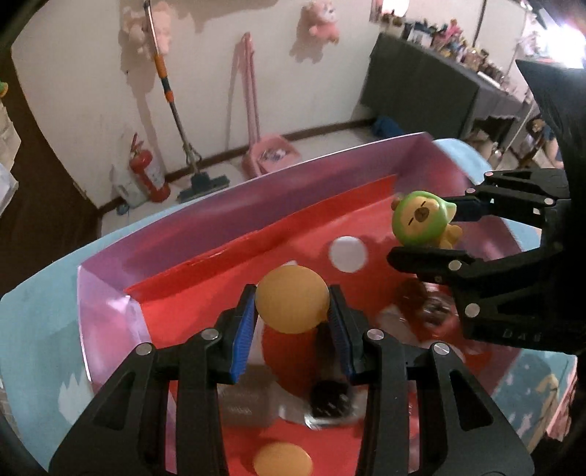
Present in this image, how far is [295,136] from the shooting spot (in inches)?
51.62

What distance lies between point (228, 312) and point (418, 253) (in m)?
0.103

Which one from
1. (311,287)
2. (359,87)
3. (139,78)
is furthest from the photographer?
(359,87)

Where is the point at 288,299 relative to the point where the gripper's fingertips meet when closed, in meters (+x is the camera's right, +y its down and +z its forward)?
(-0.001, -0.004, -0.028)

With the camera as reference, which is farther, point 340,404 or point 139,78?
point 139,78

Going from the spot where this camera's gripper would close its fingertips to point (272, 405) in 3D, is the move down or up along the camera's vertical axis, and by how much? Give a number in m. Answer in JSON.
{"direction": "down", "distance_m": 0.073}

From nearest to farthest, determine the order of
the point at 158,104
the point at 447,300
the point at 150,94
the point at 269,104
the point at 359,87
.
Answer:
1. the point at 447,300
2. the point at 150,94
3. the point at 158,104
4. the point at 269,104
5. the point at 359,87

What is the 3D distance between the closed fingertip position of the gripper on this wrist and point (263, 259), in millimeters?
53

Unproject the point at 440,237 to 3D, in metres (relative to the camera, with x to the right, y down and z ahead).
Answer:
(0.086, 0.002, 0.110)

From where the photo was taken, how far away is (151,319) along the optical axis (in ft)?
0.481

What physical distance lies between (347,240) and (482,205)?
11.3 centimetres

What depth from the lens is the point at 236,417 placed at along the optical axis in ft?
0.344

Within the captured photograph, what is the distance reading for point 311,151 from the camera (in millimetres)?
1294

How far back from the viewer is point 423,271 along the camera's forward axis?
0.361ft

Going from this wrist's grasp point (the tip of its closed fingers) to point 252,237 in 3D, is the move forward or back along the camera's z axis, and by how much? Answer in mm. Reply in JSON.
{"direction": "forward", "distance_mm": 30}

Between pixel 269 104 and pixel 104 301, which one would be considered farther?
pixel 269 104

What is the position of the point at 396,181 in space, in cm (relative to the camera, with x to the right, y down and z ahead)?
(11.6, -5.8, 22.5)

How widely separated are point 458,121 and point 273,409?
116.8 centimetres

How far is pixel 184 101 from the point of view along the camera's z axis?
828 mm

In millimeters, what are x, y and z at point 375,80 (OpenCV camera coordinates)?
(508, -924, 1061)

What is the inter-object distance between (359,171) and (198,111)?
40.76 inches

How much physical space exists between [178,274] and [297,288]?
0.307 feet

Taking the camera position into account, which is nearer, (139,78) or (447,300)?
(447,300)

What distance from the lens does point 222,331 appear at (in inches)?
3.16

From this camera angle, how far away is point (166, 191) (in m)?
1.066

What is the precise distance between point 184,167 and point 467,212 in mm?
1289

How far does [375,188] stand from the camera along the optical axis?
0.190 metres
